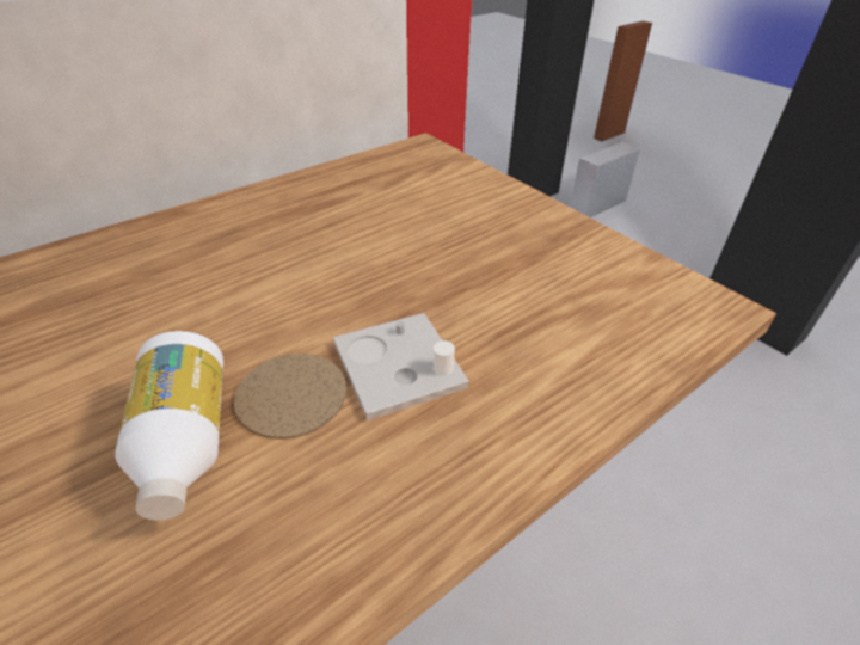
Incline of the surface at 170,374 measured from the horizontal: 10 degrees
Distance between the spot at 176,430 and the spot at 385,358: 193 mm
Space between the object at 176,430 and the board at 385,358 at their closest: 104 mm
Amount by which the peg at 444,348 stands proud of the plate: 26 mm
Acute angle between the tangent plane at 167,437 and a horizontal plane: 40 degrees
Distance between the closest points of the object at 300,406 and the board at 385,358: 4 mm
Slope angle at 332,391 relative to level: 0 degrees
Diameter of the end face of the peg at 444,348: 19 mm
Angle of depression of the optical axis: 41 degrees
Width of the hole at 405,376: 22 mm
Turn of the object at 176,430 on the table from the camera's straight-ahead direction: 14 degrees
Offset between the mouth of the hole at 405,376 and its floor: 6 mm
